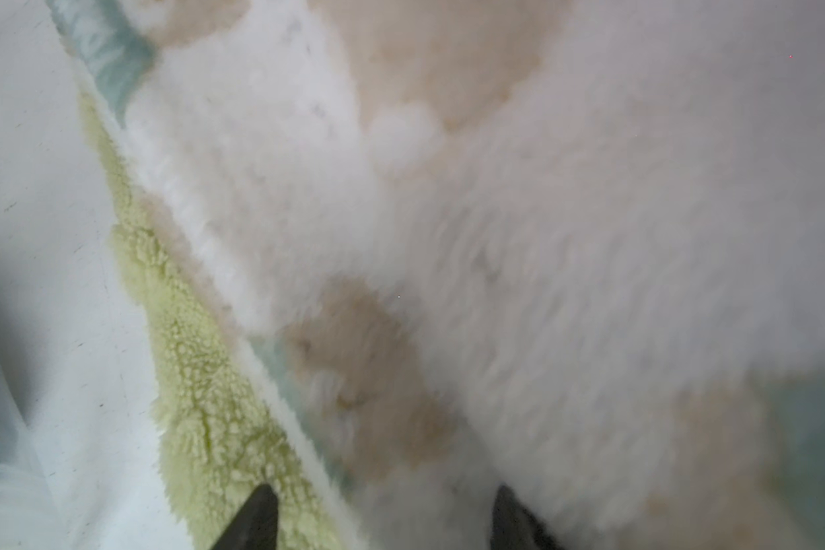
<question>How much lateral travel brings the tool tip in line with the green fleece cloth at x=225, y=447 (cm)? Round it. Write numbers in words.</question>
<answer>Left five centimetres.</answer>
